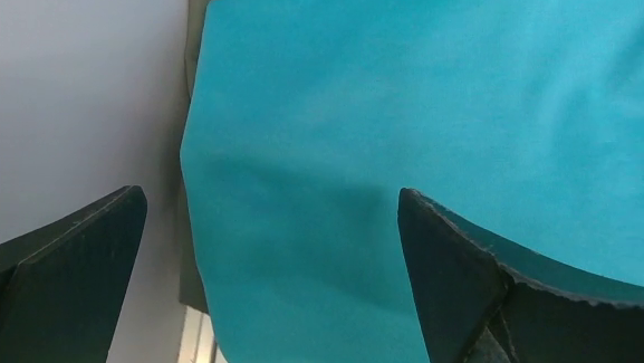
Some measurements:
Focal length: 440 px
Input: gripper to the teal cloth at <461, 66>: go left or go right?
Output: right
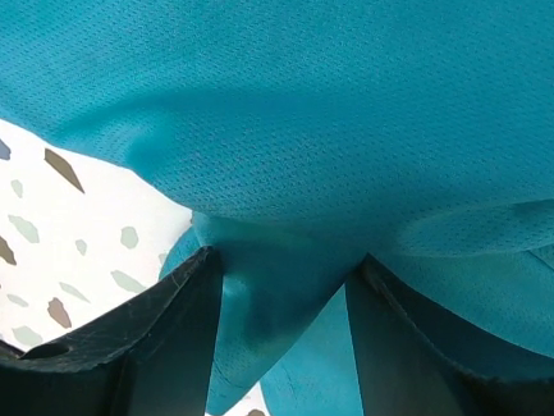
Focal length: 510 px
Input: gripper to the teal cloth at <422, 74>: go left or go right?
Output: right
